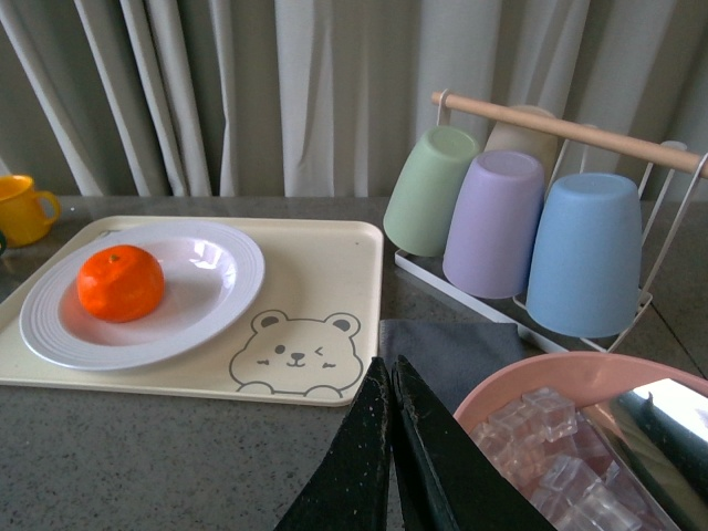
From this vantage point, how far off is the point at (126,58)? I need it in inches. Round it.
21
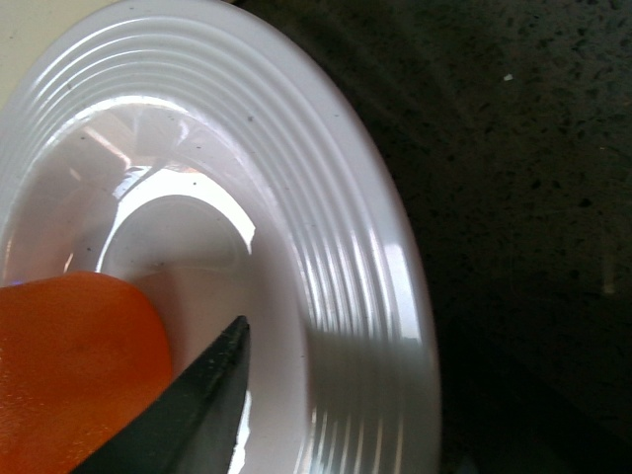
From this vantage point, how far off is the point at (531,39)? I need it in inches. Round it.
4
